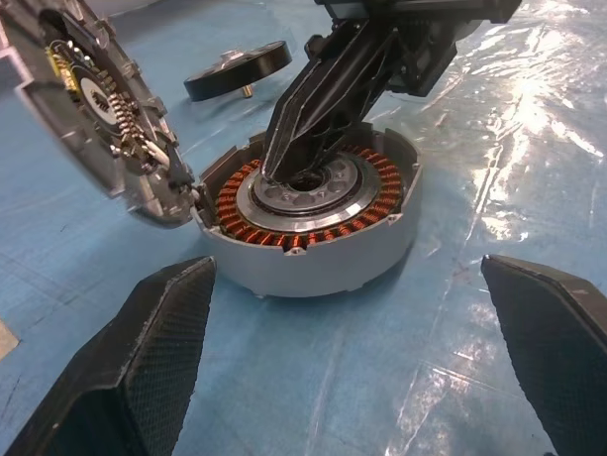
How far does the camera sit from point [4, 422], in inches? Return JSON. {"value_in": 4.9}
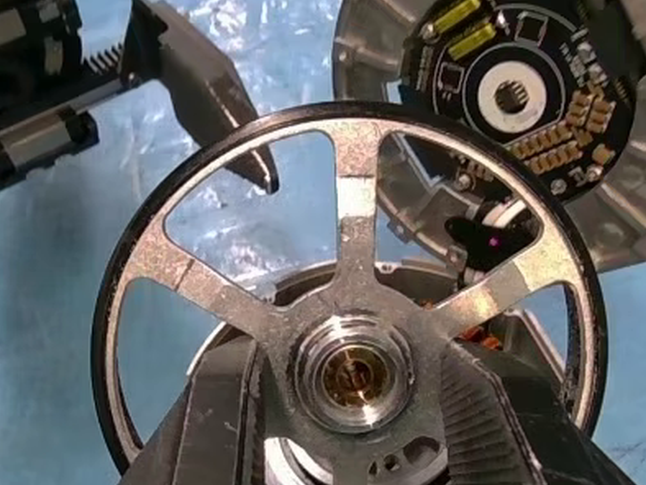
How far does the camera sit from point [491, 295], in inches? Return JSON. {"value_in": 3.9}
